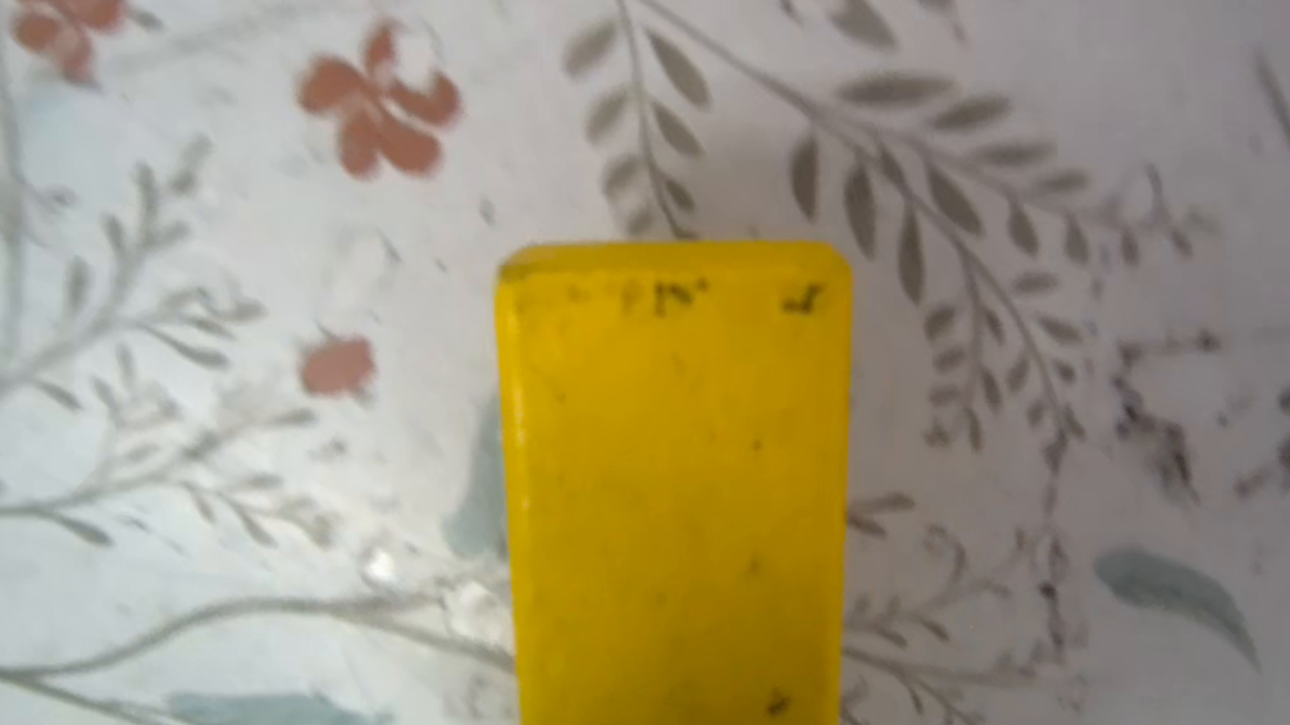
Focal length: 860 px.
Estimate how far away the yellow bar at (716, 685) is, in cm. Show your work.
Real size ≈ 3.0 cm
Edge pixels: (519, 685), (838, 685)
Apparent size = 838 − 519 = 319 px
Distance = focal length × real size / apparent size = 860 × 3.0 / 319 = 8.1 cm
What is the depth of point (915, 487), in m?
0.11
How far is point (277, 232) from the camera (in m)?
0.10
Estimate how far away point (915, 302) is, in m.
0.10
